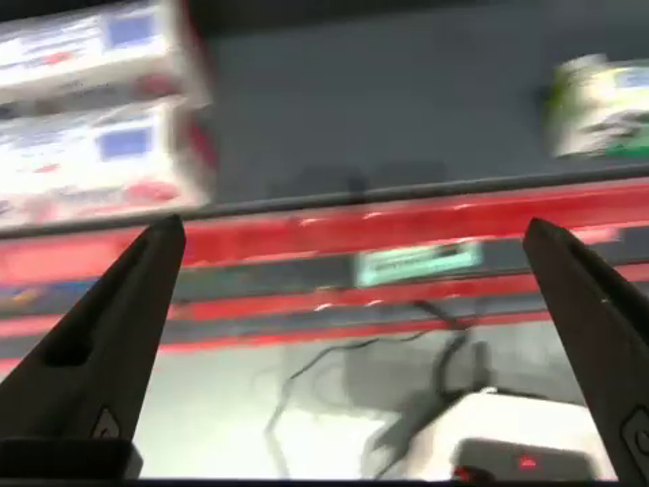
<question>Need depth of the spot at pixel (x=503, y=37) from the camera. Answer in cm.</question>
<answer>About 31.0 centimeters</answer>
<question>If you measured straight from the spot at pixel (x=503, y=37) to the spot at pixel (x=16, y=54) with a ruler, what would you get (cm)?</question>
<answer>About 31.5 centimeters</answer>
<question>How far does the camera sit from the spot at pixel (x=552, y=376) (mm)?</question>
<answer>About 1101 millimeters</answer>
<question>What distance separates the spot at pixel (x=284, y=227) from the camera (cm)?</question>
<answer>About 29.1 centimeters</answer>
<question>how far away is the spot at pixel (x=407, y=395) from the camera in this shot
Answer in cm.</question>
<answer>About 112.7 centimeters</answer>
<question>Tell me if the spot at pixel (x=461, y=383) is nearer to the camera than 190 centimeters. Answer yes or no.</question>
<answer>Yes</answer>
